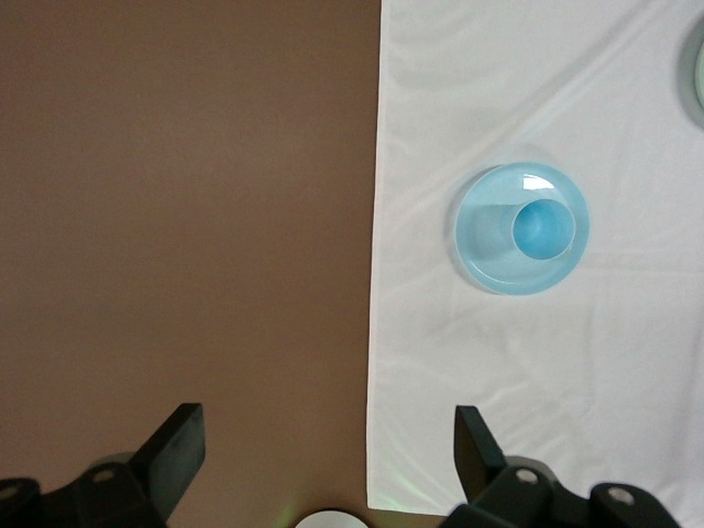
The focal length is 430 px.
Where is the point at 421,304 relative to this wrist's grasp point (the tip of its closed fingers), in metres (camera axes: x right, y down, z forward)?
(0.107, -0.011, 0.459)

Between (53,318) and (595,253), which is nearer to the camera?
(595,253)

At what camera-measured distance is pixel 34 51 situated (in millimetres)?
581

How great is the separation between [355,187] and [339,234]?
2.78 inches

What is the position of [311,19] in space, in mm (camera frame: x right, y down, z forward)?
(-58, -331, 562)

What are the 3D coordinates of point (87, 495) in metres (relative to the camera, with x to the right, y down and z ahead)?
(-0.062, 0.052, 0.097)

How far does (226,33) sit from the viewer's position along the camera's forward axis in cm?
56.9

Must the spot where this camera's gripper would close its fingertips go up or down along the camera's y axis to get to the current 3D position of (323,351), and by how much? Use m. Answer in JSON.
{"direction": "down", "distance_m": 0.062}

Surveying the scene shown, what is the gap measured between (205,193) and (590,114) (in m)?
0.54

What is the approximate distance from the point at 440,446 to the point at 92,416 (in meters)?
0.55

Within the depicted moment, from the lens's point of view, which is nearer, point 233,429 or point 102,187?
point 102,187

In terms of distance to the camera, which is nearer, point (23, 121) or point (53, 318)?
point (23, 121)

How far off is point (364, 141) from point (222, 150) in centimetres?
19.9

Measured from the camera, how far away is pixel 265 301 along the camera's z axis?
0.63 meters

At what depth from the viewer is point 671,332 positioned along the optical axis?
2.026 feet

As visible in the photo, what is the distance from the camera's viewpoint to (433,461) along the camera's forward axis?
0.67 metres

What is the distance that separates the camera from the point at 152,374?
657mm

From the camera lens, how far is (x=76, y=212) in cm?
61.7

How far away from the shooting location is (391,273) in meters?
0.62

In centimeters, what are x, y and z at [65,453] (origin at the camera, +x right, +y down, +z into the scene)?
(-47.1, 30.0, 68.6)

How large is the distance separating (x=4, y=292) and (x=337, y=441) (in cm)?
55.6

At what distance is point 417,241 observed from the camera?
0.61 meters

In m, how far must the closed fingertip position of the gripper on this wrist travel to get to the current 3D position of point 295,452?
0.56

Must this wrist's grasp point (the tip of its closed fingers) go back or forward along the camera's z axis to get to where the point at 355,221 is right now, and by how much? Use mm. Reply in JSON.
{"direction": "forward", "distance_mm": 442}

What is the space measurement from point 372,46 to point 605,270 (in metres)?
0.45
